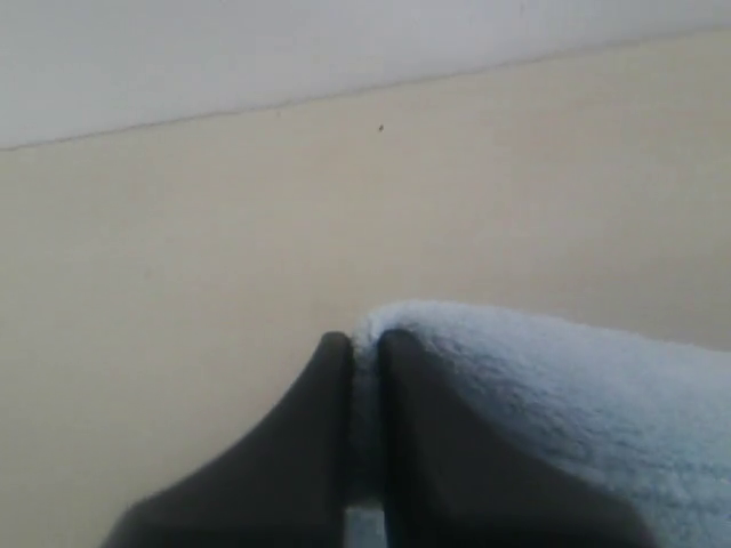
Seen from the camera, the point at 660,46 lies at a depth of 17.5 inches.
Seen from the camera, the point at 524,264 lies at a depth of 14.2 inches.
Seen from the camera, the point at 713,304 lies at a depth of 12.8 inches.
Seen from the camera, the point at 53,388 lies at a depth of 15.1 inches.
Seen from the camera, the point at 304,298 lies at a depth of 15.1 inches.
Seen from the camera, the point at 59,421 lies at a depth of 14.5 inches.
